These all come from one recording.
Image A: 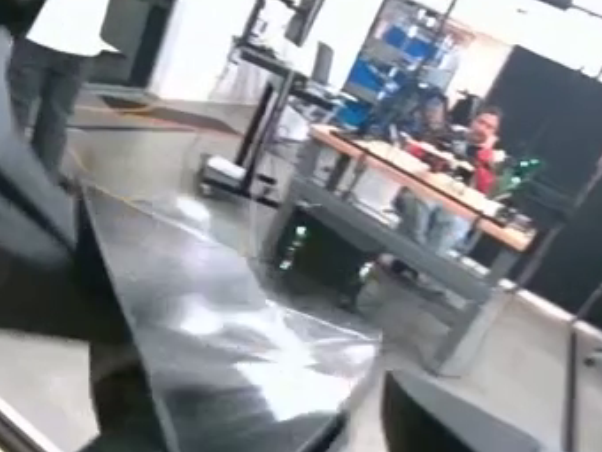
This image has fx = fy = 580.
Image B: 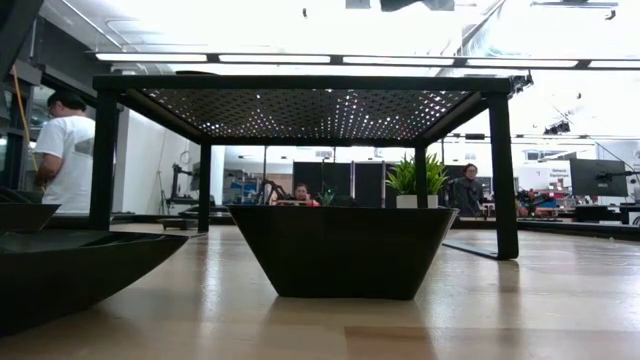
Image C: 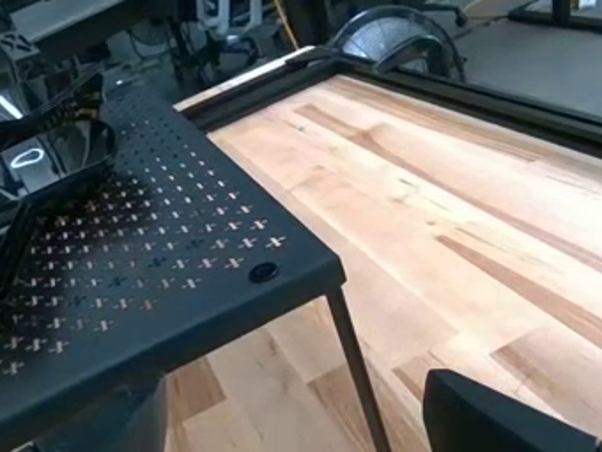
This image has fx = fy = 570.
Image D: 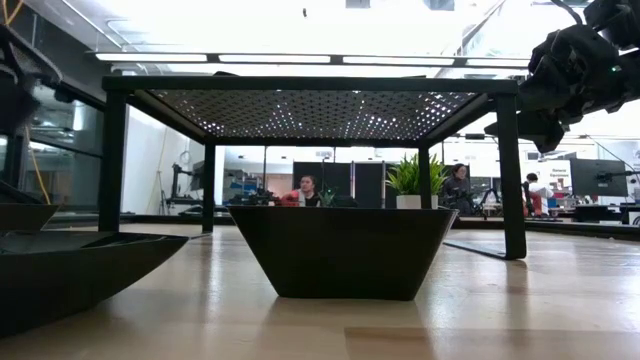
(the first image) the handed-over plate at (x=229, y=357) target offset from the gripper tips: 0.6 inches to the left, 0.2 inches up and 0.1 inches forward
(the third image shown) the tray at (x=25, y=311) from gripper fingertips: 5.4 inches
